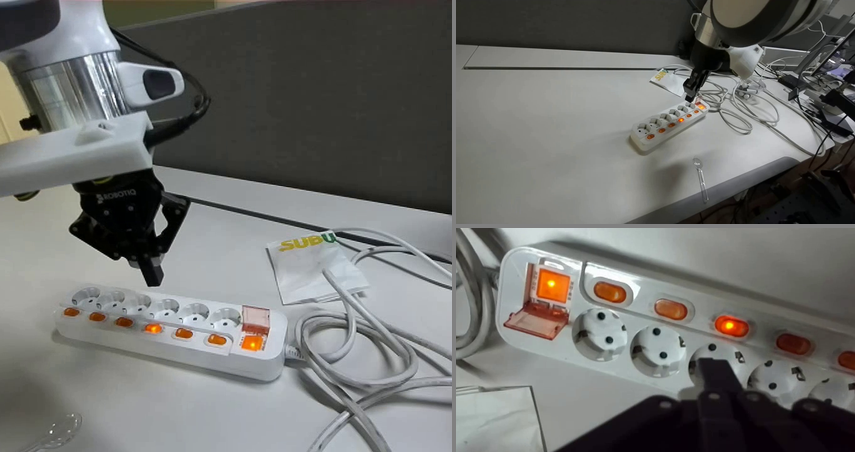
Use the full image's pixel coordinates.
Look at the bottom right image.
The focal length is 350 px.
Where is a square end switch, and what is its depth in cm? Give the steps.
Pixel: (553, 285)
Opposite edges: (537, 282), (567, 290)
Size in pixels = sqrt((567 - 537)^2 + (290 - 282)^2) = 31 px
Physical size: about 2.2 cm
Depth = focal length * physical size / size in pixels = 350 * 2.2 / 31 = 24.8 cm
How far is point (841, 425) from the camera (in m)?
0.110
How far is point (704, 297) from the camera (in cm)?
23.0
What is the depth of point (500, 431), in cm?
32.3
